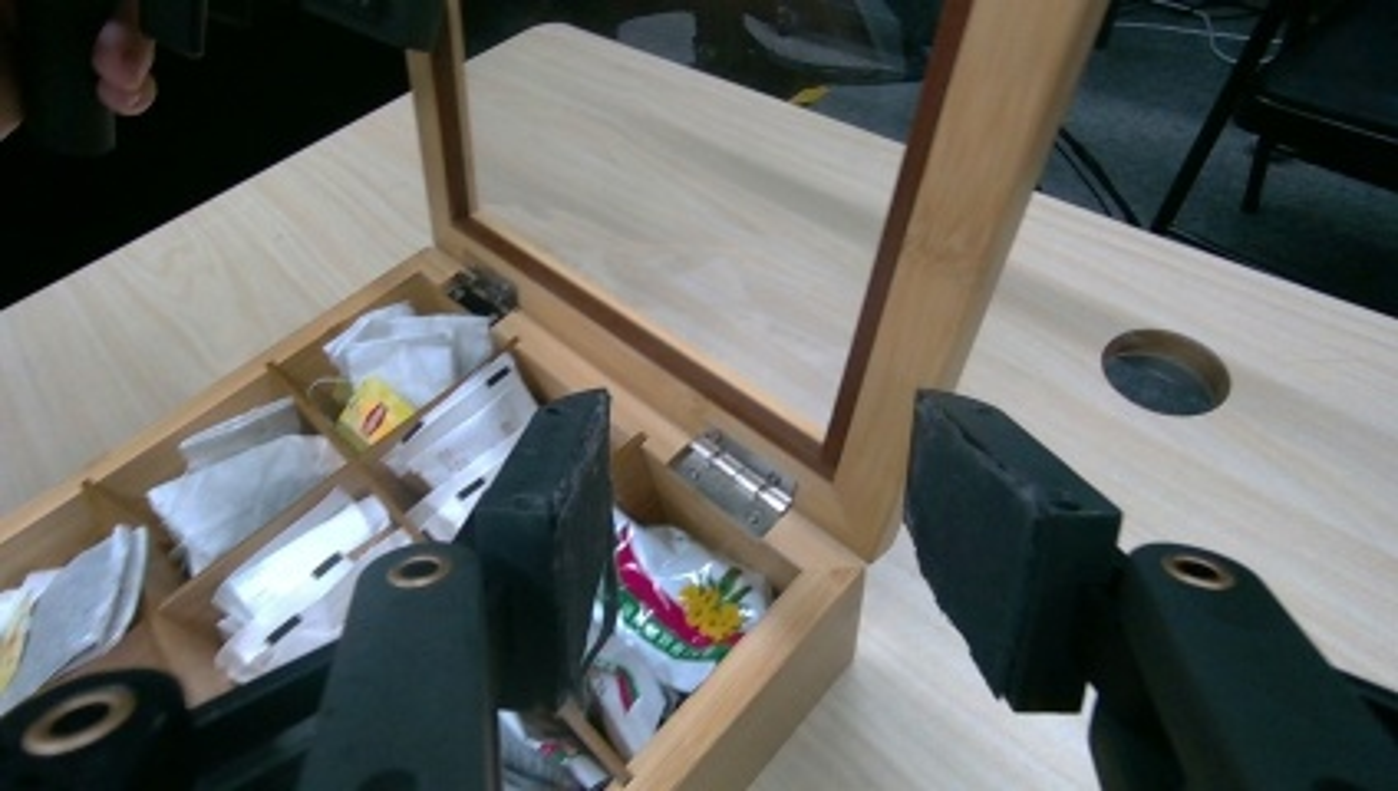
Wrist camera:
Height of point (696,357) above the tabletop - 9.3 centimeters
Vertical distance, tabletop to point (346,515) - 6.3 centimeters
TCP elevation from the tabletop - 16.7 centimeters
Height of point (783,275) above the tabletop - 12.6 centimeters
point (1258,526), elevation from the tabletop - 0.0 centimeters
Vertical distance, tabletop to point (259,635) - 6.4 centimeters
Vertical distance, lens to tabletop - 25.9 centimeters
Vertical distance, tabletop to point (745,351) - 10.2 centimeters
